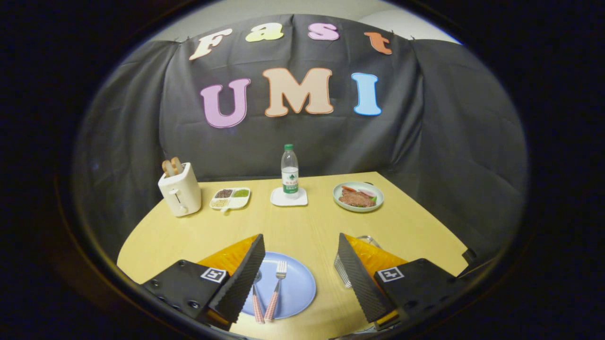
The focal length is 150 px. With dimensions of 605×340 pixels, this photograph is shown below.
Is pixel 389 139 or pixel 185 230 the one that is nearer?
pixel 185 230

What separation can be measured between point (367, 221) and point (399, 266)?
412 mm

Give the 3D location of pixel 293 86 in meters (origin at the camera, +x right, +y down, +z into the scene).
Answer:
(-0.056, -0.488, 0.612)

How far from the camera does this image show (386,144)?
0.76m

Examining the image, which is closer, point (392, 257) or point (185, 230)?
point (392, 257)

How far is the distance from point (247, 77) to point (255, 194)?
0.65 meters

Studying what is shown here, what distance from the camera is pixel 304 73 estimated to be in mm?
584

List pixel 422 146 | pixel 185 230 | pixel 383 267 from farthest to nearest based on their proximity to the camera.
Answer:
pixel 422 146 → pixel 185 230 → pixel 383 267

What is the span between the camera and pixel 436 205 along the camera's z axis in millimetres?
669

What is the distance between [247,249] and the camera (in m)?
0.10

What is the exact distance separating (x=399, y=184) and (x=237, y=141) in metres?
0.99

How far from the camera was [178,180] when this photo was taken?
37.3 centimetres

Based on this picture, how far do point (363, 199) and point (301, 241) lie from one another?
0.956 feet

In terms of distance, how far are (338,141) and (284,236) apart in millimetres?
580

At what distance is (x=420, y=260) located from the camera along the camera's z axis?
0.204ft

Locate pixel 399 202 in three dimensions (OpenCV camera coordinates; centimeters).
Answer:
(37.8, 12.3, 53.5)

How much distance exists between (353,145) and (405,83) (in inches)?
22.25

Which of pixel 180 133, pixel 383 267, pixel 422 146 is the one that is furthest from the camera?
pixel 422 146

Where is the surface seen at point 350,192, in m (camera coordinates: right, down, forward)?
(0.176, 0.073, 0.585)

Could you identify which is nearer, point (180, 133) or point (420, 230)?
point (420, 230)

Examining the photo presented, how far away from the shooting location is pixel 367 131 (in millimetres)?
732

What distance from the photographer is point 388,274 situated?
60mm

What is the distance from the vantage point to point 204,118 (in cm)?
63.3
